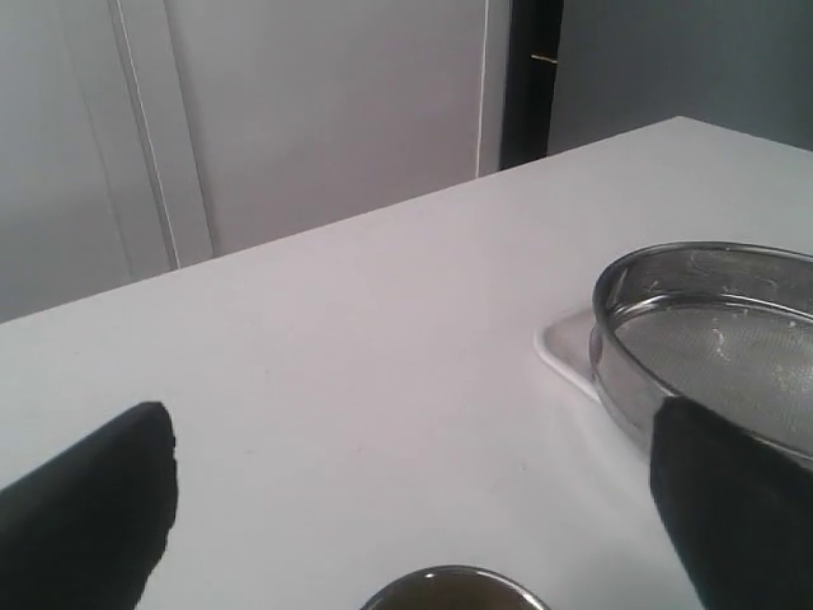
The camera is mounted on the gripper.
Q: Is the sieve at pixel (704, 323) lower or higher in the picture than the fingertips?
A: higher
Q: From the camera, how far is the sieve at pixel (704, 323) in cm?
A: 41.5
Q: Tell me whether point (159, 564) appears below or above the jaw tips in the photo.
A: below
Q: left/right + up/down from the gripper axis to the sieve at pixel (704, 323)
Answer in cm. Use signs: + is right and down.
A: 19.6, 10.2
